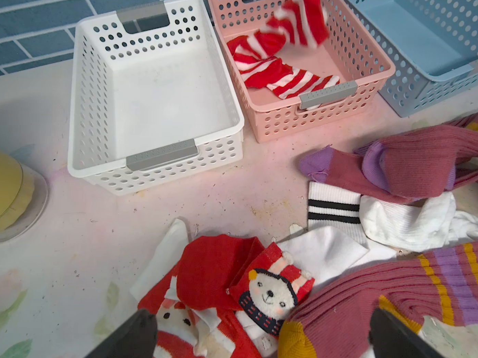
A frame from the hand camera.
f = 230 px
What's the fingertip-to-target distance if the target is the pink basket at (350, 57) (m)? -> 0.416 meters
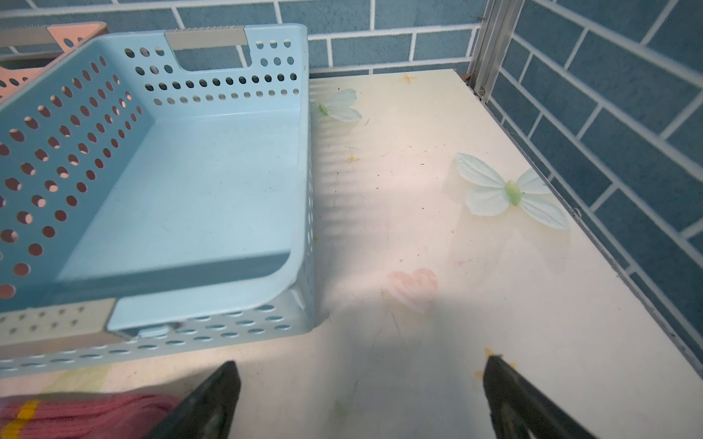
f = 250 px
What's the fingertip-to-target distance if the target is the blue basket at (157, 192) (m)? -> 0.248 meters
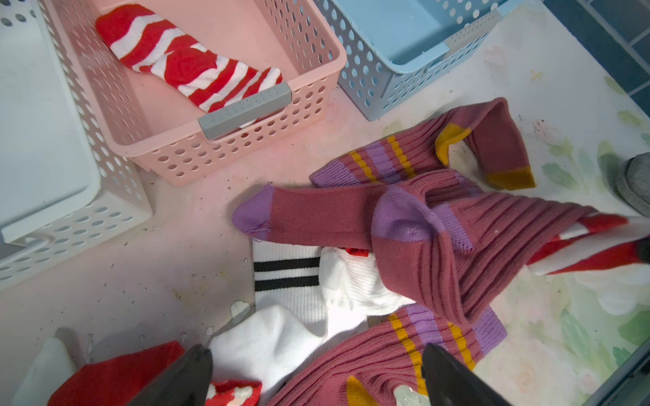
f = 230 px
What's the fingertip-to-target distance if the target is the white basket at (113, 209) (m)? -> 0.203 meters
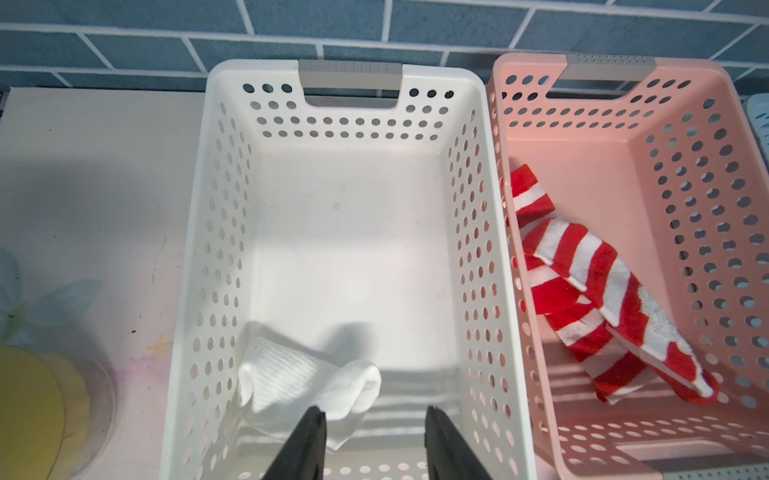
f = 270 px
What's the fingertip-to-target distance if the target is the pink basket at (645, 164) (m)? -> 0.380 meters
